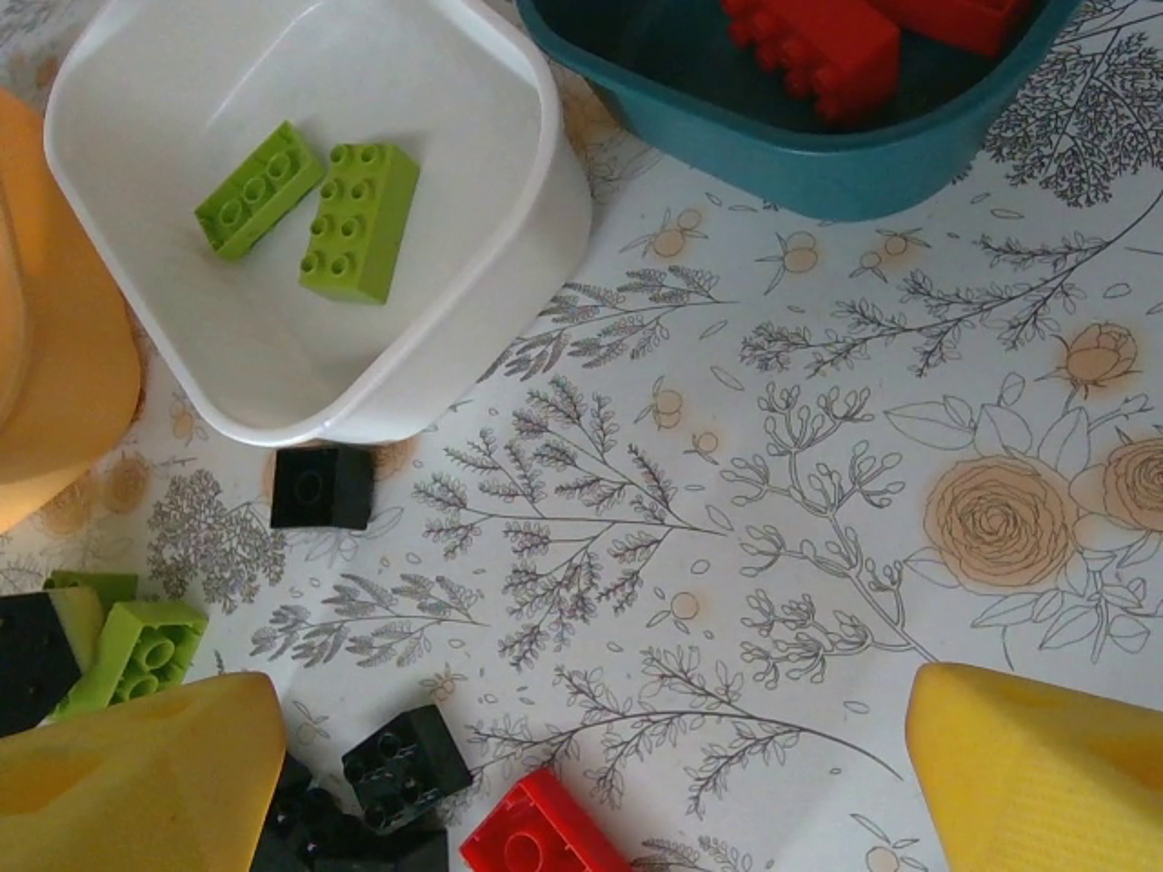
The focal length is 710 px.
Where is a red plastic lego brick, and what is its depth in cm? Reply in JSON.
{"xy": [833, 49], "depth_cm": 21.6}
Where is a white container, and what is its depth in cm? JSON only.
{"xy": [171, 86], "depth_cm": 33.7}
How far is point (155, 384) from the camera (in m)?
0.34
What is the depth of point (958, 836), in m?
0.08
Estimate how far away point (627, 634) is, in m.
0.24
